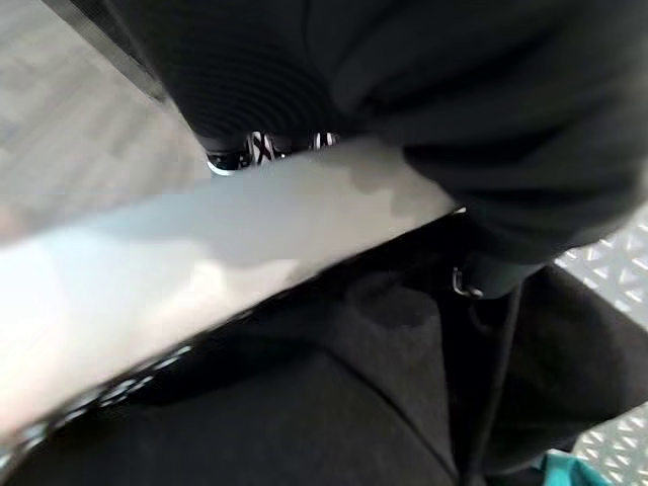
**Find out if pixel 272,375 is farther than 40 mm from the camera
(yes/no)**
Yes.

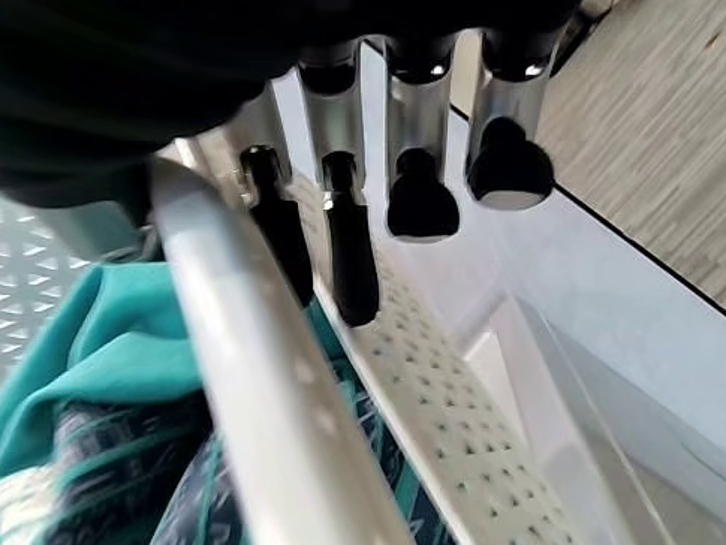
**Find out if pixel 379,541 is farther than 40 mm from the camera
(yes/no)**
Yes.

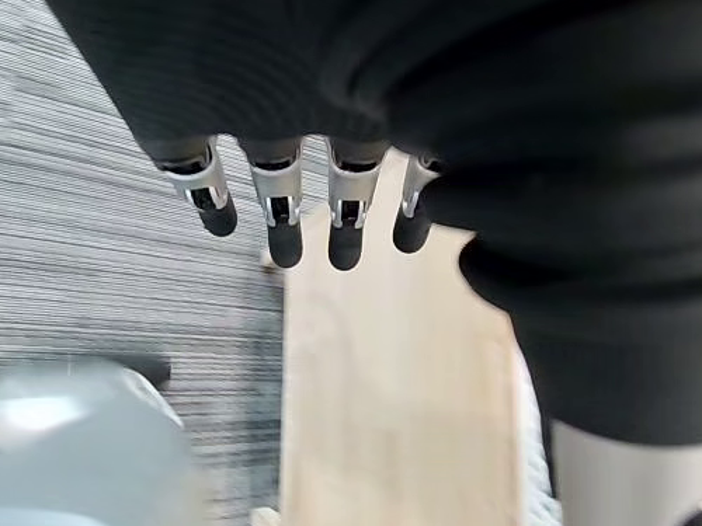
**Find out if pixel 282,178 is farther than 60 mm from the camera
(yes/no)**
Yes.

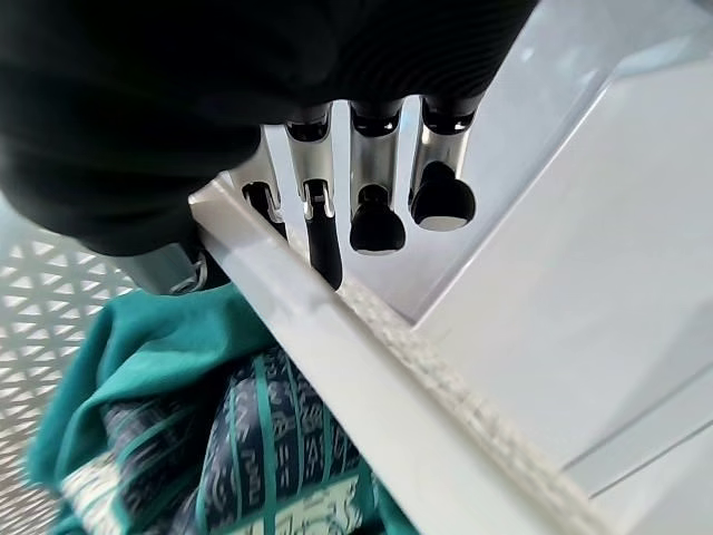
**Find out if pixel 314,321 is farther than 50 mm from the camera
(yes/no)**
Yes.

